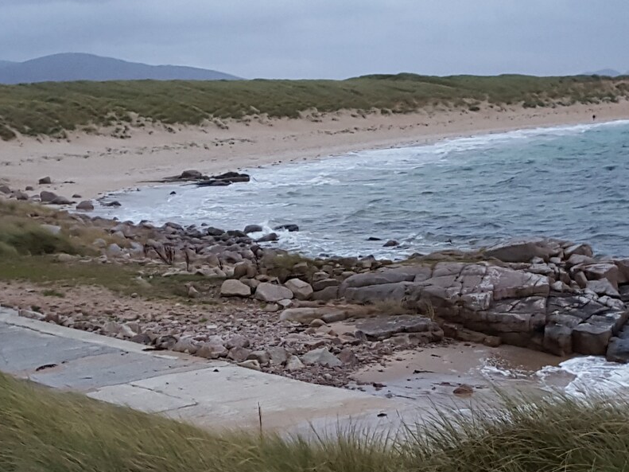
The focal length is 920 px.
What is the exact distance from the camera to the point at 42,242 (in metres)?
15.7

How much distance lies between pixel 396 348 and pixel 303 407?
3.67 m

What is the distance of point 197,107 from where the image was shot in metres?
50.3

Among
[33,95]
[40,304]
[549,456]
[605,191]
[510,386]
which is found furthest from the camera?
[33,95]

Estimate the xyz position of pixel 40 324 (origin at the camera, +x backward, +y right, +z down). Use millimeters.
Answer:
(-9484, -2802, 904)

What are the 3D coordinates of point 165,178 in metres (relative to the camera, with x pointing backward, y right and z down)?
(-31.72, -5.14, -1.97)

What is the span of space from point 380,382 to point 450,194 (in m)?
18.9

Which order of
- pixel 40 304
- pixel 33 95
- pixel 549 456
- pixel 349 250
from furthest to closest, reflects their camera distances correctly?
pixel 33 95, pixel 349 250, pixel 40 304, pixel 549 456

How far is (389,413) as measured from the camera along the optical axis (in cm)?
639

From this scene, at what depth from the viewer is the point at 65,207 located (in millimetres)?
24297

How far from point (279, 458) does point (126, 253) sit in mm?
12422

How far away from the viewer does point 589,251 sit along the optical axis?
610 inches

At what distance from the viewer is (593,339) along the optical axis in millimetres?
10362

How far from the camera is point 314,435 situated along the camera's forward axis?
17.6ft

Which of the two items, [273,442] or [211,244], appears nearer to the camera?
[273,442]

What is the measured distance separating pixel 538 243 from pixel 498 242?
2.99m

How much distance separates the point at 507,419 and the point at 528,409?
0.12 meters

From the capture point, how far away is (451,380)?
9.02 metres

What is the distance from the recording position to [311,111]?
54936 millimetres

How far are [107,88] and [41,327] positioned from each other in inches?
1983

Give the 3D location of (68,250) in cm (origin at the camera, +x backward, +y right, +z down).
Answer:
(-1570, -417, 24)

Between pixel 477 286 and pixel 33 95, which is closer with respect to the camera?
pixel 477 286

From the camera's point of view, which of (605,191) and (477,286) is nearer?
(477,286)
